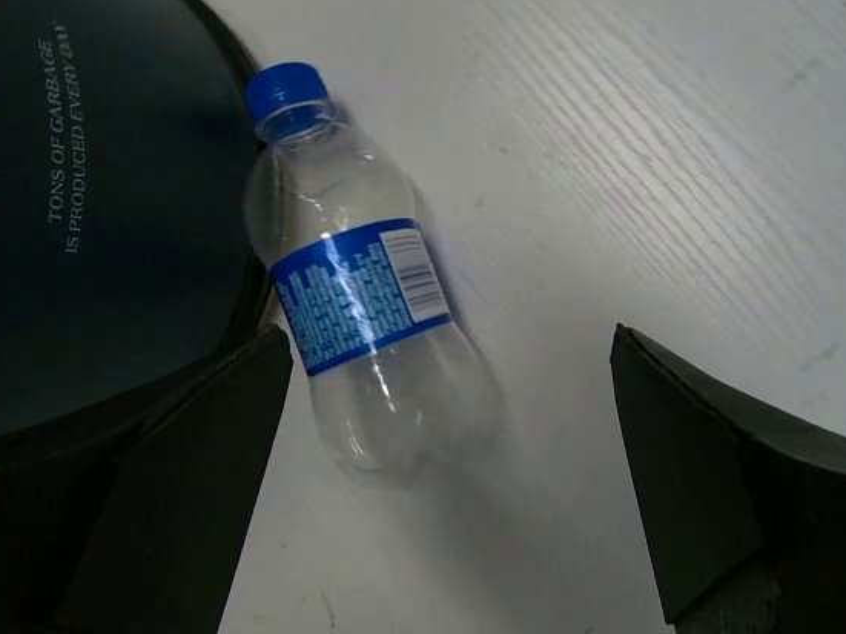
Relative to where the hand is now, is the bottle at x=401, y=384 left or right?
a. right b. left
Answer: b
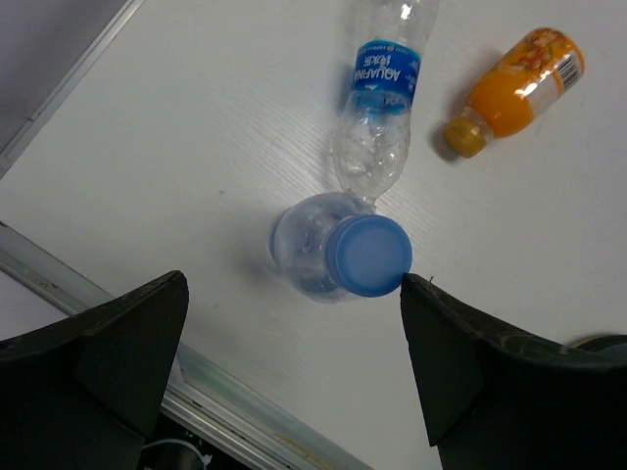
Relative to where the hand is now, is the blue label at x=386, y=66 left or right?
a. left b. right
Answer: b
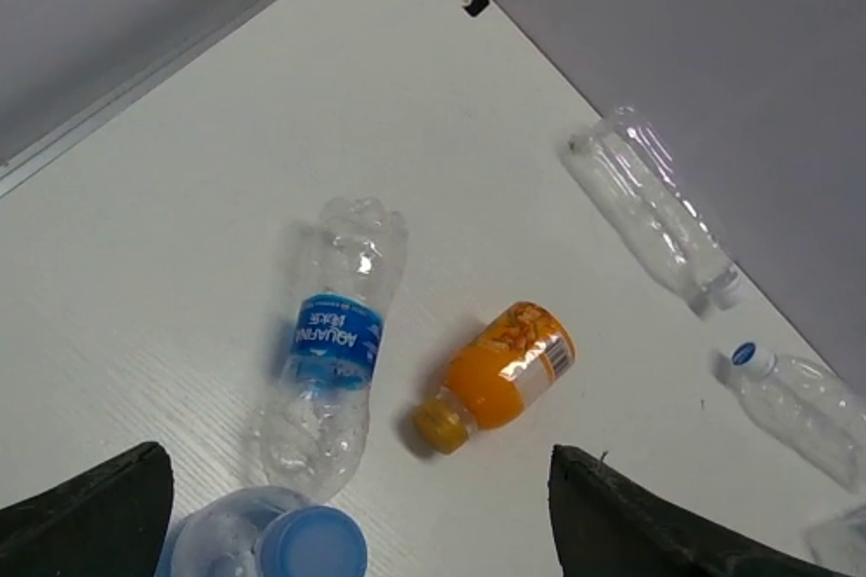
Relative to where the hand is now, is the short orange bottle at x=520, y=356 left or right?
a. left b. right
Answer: b
